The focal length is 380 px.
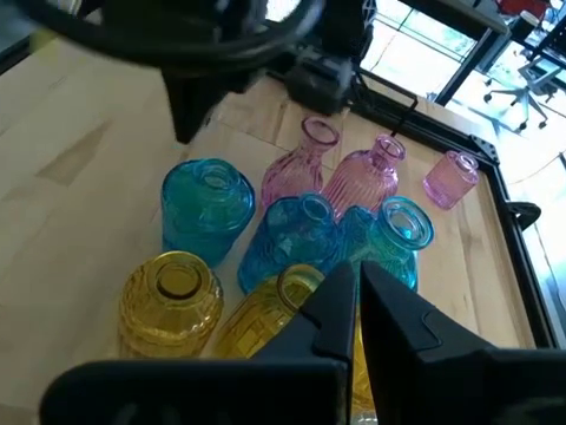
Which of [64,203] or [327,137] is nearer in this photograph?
[327,137]

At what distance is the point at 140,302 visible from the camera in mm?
224

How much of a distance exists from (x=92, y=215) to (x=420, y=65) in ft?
10.917

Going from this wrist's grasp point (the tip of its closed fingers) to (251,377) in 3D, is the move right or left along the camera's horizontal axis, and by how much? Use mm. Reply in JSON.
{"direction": "left", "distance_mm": 24}

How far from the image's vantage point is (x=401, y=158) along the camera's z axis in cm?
33.4

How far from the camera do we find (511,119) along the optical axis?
3.269 m

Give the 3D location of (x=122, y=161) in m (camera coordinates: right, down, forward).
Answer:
(-0.175, -0.056, 0.441)

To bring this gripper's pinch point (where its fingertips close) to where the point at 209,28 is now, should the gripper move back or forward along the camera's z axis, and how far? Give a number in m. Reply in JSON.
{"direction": "forward", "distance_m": 0.062}

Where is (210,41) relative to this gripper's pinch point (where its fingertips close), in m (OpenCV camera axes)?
(-0.053, -0.094, 0.066)

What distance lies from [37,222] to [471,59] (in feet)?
8.981

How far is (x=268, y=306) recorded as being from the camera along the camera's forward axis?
236 mm

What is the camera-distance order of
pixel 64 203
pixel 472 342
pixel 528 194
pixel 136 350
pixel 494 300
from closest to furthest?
pixel 472 342 → pixel 136 350 → pixel 64 203 → pixel 494 300 → pixel 528 194

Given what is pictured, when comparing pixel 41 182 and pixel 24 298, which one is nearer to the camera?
pixel 24 298

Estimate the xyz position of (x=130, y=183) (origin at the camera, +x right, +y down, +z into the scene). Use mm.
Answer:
(-161, -31, 426)

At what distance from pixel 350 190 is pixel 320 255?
87 mm

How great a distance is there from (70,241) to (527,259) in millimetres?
611

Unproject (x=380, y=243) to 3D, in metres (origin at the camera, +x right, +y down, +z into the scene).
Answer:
(0.070, 0.022, 0.272)

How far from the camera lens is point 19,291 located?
32.5 cm

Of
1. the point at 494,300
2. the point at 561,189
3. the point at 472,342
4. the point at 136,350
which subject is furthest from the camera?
the point at 561,189

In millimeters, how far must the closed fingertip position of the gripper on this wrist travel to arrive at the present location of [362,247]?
176

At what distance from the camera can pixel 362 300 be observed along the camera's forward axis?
0.088m

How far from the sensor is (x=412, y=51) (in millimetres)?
3316

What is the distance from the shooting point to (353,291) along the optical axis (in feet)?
0.275

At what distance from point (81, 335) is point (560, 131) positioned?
13.433 feet

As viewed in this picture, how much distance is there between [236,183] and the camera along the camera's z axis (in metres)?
0.299

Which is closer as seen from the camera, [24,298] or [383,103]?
[24,298]
